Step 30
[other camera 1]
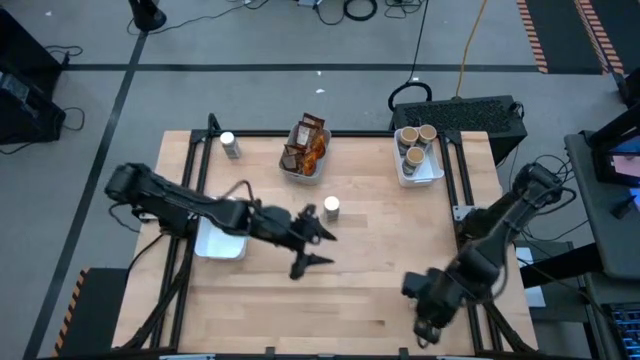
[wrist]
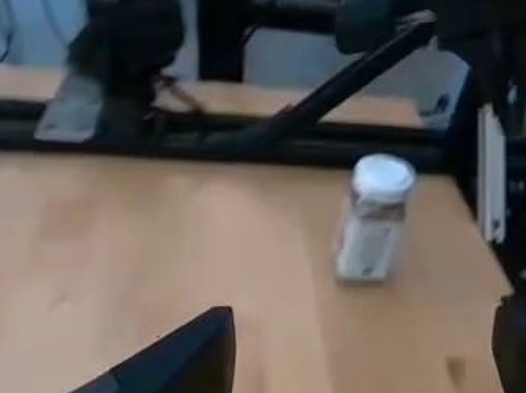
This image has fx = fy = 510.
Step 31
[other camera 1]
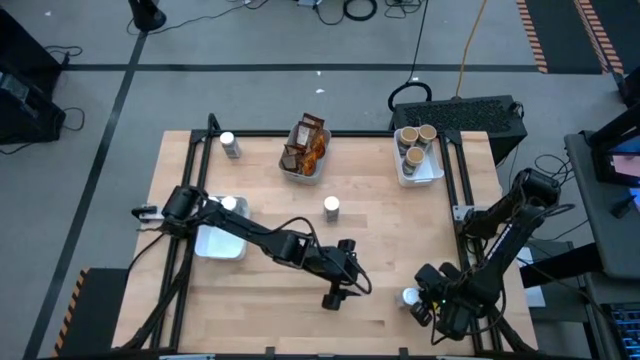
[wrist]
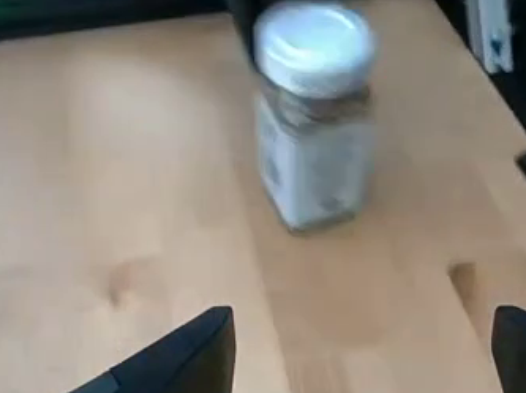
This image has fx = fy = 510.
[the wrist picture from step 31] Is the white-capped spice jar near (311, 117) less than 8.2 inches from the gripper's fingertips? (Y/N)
Y
